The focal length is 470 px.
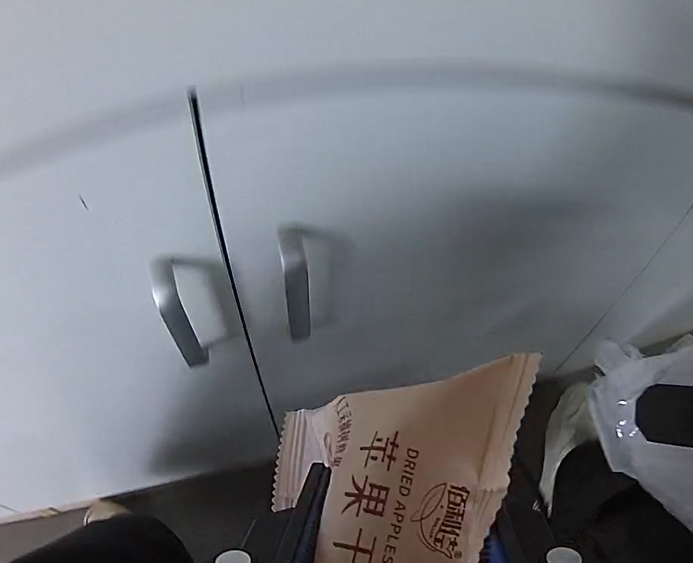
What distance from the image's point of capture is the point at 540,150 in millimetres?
235

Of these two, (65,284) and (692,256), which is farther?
(692,256)

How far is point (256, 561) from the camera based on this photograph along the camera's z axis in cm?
7.7

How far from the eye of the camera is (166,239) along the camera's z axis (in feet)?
0.73

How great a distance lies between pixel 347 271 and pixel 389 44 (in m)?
0.15

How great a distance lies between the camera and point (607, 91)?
0.646 ft

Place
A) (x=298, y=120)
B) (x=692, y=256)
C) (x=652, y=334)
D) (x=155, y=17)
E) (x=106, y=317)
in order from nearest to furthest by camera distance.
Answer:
(x=155, y=17) → (x=298, y=120) → (x=106, y=317) → (x=692, y=256) → (x=652, y=334)

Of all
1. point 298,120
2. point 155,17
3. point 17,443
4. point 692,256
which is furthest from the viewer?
point 692,256

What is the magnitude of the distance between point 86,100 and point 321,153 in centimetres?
10.6

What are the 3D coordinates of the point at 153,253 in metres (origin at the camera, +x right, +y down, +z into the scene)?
(-0.100, -0.017, 0.227)

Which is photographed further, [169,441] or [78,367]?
[169,441]

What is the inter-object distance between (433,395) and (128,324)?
222mm

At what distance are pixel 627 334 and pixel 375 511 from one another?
67.3 centimetres

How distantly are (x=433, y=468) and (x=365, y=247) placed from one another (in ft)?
0.62

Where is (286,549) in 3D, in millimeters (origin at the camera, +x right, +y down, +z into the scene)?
(-14, 54, 84)

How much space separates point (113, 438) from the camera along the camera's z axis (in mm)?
397

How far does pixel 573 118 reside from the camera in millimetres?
215

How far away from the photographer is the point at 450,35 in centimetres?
15.9

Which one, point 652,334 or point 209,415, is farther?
point 652,334

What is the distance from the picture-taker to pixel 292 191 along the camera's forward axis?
0.22m

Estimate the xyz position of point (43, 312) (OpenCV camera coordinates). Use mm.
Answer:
(-177, 10, 229)

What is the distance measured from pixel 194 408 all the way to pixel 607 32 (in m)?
0.41

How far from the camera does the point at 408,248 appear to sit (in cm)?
28.6
